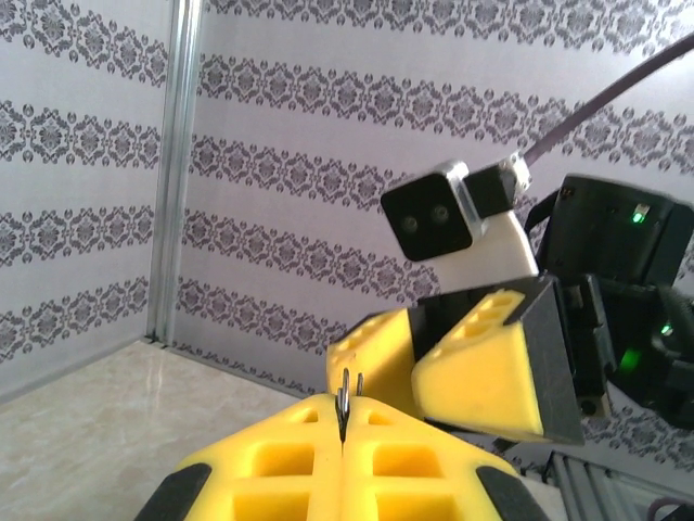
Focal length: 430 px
Operator: How far does the camera sit from pixel (x=583, y=137), in mm?
Robot: 575 mm
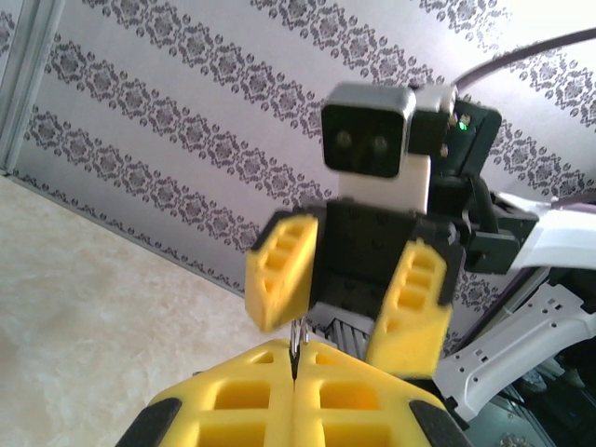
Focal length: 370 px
Operator: How far does the camera sit from pixel (x=366, y=361), in mm?
Robot: 139 mm
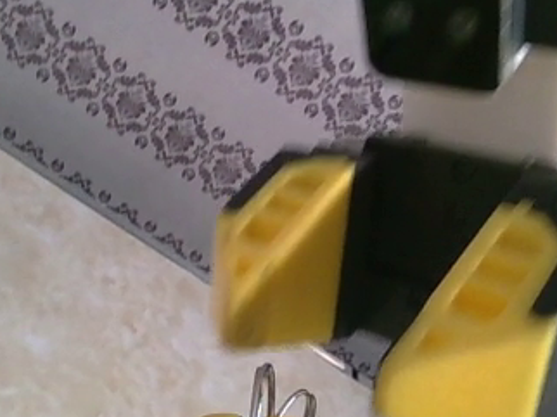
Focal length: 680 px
Operator: How far does the camera sit from pixel (x=485, y=56), in mm?
Robot: 184 mm
